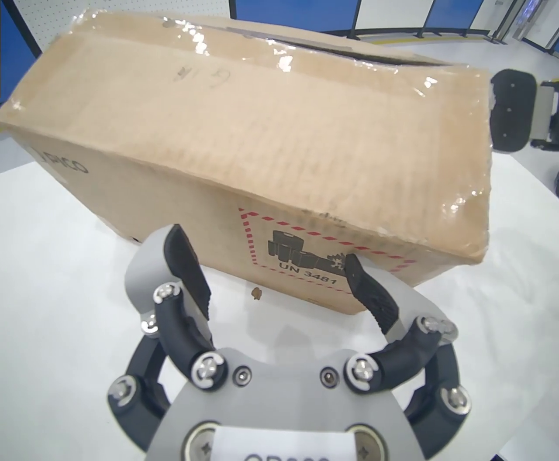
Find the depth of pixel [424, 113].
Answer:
Roughly 10.7 cm.
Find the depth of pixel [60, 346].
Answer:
Roughly 19.2 cm.
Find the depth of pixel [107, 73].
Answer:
Roughly 12.4 cm.
